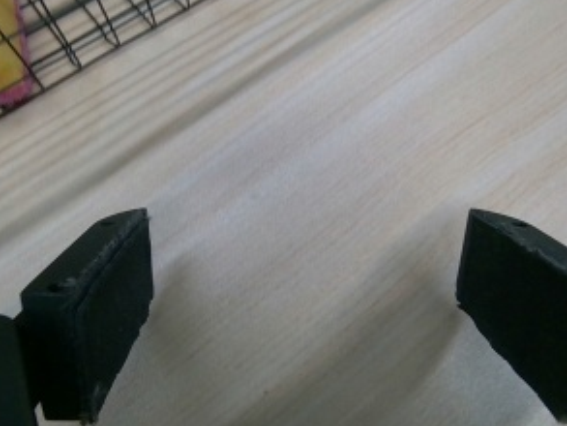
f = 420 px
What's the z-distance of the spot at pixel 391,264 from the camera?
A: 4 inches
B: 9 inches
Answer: A
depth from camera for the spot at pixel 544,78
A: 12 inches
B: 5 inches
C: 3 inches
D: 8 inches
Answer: B
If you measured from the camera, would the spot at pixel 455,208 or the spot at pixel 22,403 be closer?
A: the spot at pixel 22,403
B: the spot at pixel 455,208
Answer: A
